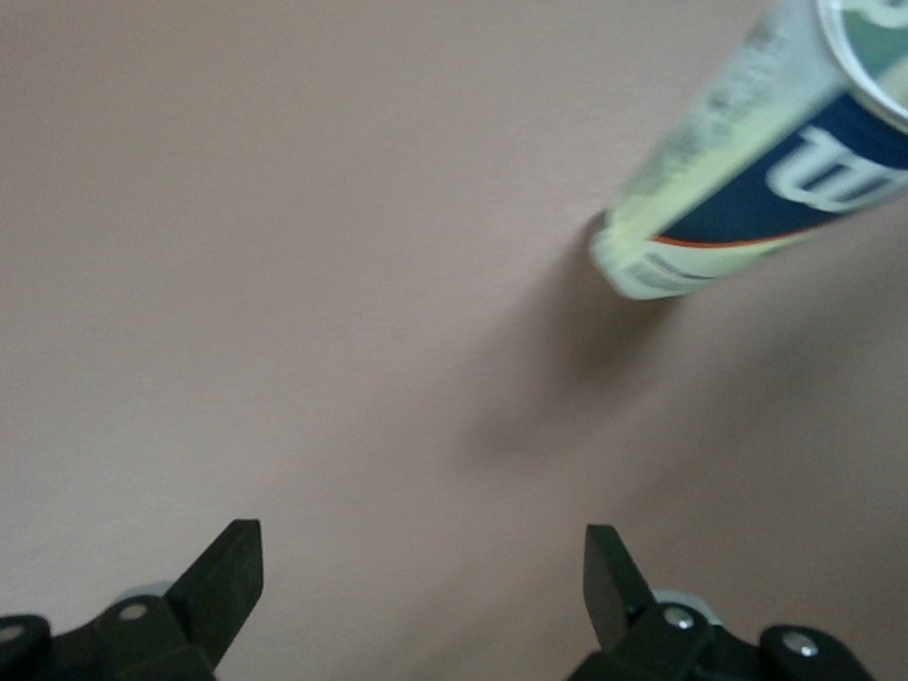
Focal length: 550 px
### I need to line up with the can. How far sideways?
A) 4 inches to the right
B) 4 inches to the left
A)

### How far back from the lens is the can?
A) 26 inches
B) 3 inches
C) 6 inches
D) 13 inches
C)

